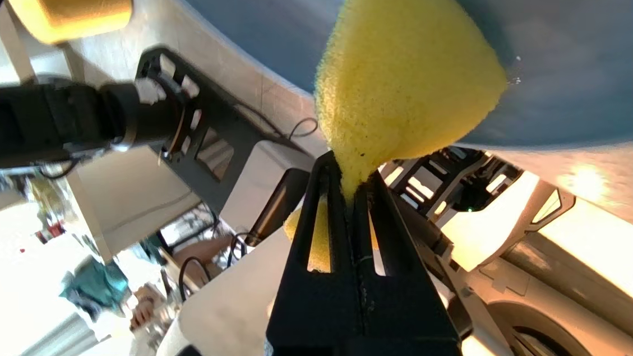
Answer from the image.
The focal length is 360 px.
From the camera's viewpoint, the farther of pixel x=79, y=8 and pixel x=162, y=109 is pixel x=79, y=8.
In camera coordinates, pixel x=604, y=280 has a depth of 1116 millimetres.
From where the picture was taken, pixel x=142, y=190 is about 1736 millimetres away.
The image puts pixel x=110, y=70 at a depth of 2369 millimetres.
Relative to the camera, pixel x=541, y=239 sits at a depth of 1178 millimetres.
